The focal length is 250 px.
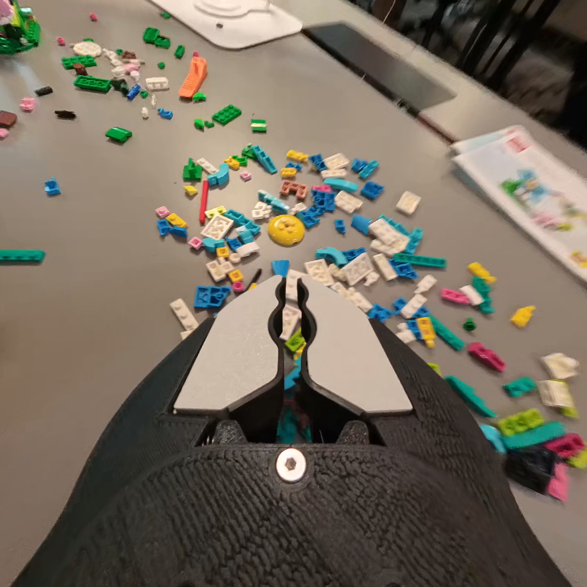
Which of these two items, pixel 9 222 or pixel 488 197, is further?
pixel 488 197

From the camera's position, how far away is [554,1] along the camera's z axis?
110.7cm

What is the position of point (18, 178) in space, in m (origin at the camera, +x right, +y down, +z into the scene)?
(-0.229, -0.095, 0.205)

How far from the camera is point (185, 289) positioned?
181mm

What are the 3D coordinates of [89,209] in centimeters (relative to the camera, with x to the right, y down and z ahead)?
(-16.6, -6.9, 20.1)

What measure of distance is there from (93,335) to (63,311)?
0.028m

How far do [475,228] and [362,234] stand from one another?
120 mm

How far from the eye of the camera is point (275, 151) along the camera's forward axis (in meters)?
0.260

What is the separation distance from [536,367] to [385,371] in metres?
0.195

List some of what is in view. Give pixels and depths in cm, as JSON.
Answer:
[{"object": "grey table", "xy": [95, 286], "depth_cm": 17.4}, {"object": "partly built green model", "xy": [19, 35], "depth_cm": 27.5}, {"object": "instruction booklet", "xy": [533, 197], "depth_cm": 26.9}, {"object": "orange brick separator", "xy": [194, 78], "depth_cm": 29.0}]

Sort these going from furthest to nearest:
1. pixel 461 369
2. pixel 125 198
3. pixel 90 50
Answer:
pixel 90 50, pixel 125 198, pixel 461 369

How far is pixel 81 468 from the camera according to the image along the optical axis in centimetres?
13.0

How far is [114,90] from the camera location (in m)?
0.270

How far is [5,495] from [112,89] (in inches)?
14.21

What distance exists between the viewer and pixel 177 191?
22.0 cm

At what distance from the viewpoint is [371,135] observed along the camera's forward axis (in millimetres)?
293

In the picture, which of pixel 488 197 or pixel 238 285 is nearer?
pixel 238 285

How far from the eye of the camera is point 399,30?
2117mm
